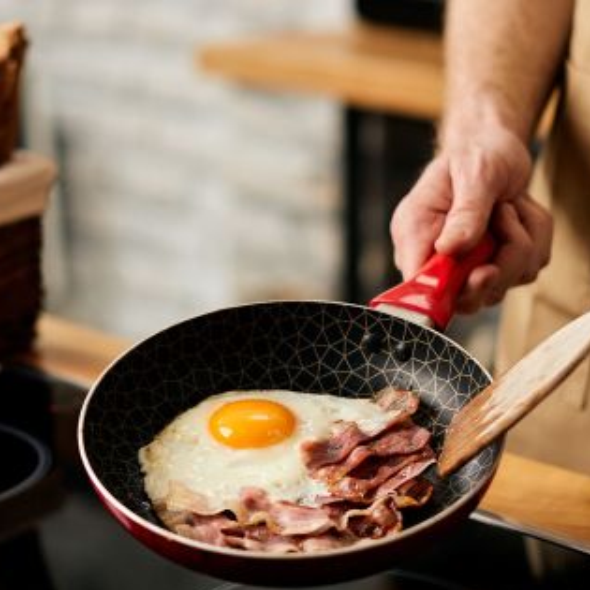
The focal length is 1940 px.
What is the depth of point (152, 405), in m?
0.982
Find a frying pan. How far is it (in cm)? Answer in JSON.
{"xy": [296, 368], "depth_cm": 102.1}
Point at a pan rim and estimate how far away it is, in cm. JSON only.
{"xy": [272, 555], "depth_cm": 83.1}
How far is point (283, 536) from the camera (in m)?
0.884
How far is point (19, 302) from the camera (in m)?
1.167
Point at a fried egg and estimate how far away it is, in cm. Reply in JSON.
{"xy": [246, 448], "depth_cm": 96.0}
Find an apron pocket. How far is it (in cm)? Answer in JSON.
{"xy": [575, 208], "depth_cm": 118.5}
